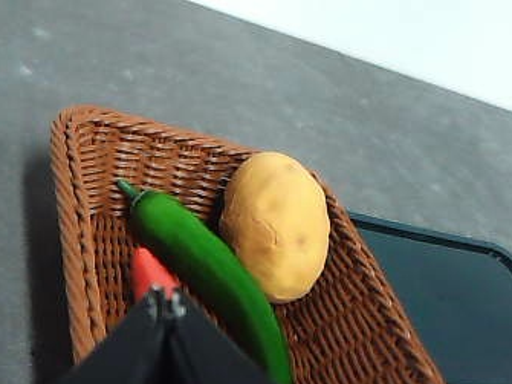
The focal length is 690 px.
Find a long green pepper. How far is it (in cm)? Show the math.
Location: (208, 270)
Opposite edges: (120, 179), (288, 352)
Size in the image = √((288 − 120)² + (352 − 179)²) = 241 px
Actual size ≈ 13.7 cm
Depth = focal length × actual size ÷ size in the image = 690 × 13.7 ÷ 241 = 39.2 cm
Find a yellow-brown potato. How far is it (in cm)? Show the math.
Location: (275, 224)
Opposite edges: (240, 166), (319, 275)
Size in the image = √((319 − 240)² + (275 − 166)²) = 135 px
Actual size ≈ 7.7 cm
Depth = focal length × actual size ÷ size in the image = 690 × 7.7 ÷ 135 = 39.4 cm
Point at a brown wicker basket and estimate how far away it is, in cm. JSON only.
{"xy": [86, 247], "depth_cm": 30.5}
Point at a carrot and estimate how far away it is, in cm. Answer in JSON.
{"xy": [152, 270], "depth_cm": 36.0}
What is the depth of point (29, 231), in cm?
39.0
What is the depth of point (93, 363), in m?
0.098
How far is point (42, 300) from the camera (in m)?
0.355
